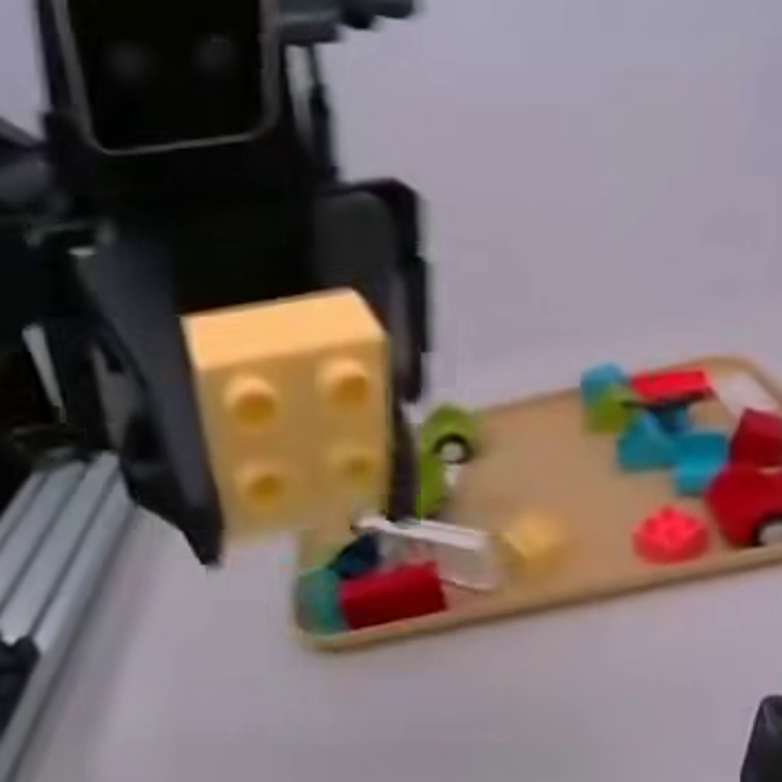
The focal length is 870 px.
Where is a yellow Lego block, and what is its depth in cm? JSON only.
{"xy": [293, 373], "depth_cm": 14.1}
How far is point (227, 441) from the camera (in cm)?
14.3
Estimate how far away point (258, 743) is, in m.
0.495
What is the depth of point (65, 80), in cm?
18.1
